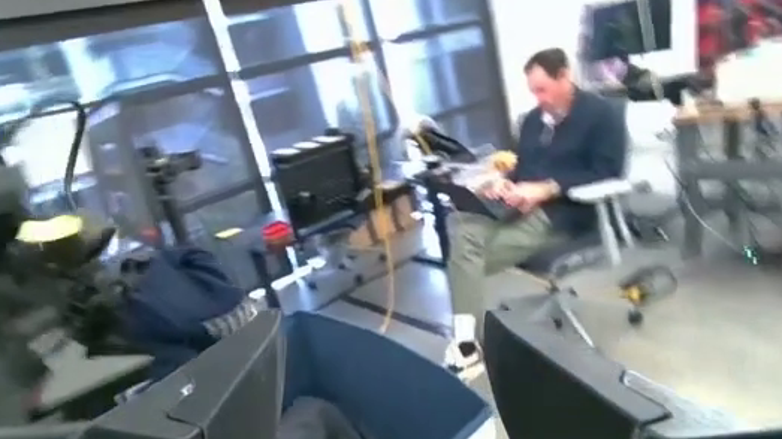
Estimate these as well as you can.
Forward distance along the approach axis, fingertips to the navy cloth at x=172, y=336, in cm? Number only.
25.3

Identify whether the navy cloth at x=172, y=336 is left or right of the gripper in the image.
left

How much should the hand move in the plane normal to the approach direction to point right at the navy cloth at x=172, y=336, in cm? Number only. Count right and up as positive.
-15.7, -15.5

